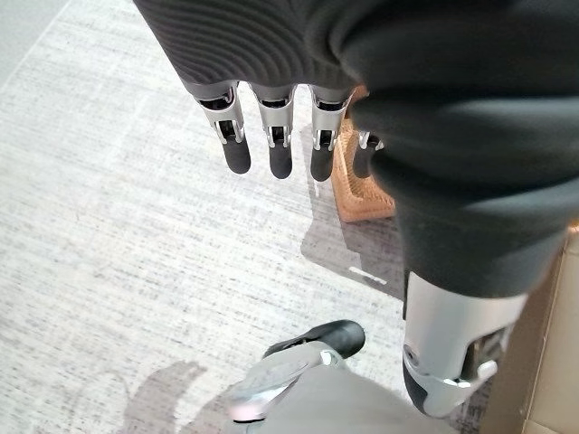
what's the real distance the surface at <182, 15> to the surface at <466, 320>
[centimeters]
9.4 centimeters.
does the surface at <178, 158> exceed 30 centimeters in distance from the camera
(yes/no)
Yes.
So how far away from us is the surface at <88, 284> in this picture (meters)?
0.555 meters.
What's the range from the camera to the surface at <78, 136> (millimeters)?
641 millimeters.
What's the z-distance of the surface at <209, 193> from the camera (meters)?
0.602 meters.
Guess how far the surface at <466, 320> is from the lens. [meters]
0.065 meters.
